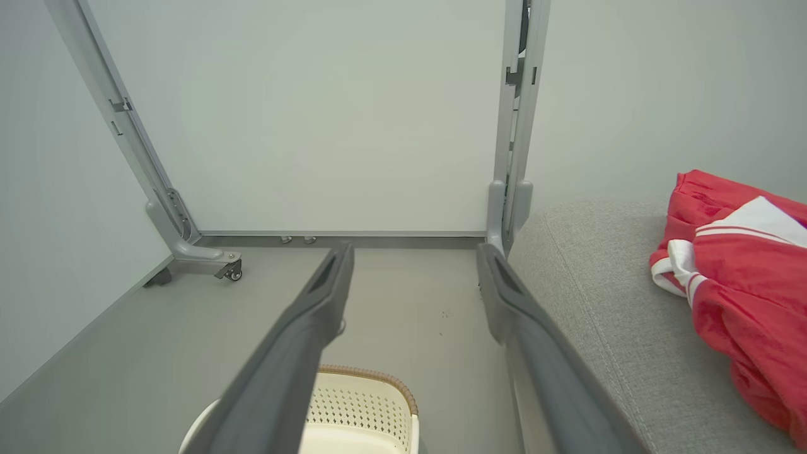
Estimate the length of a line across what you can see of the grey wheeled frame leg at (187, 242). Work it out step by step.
Physical size ≈ 27.5 cm
Endpoints: (153, 222), (240, 275)
Size in the image = √((240 - 153)² + (275 - 222)²) = 102 px
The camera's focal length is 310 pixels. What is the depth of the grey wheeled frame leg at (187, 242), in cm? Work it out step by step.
Distance = focal length · physical size / size in the image = 310 · 27.5 / 102 = 83.6 cm
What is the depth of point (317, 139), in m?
0.797
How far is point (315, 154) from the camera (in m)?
0.821
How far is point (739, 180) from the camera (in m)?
0.707
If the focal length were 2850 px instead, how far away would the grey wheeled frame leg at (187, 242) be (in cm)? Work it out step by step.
Distance = focal length · physical size / size in the image = 2850 · 27.5 / 102 = 768.4 cm
